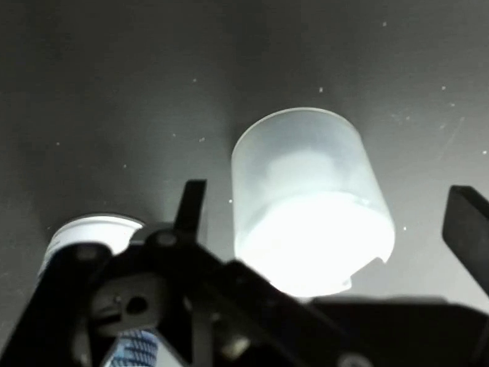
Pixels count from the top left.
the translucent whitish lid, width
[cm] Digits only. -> 5.8
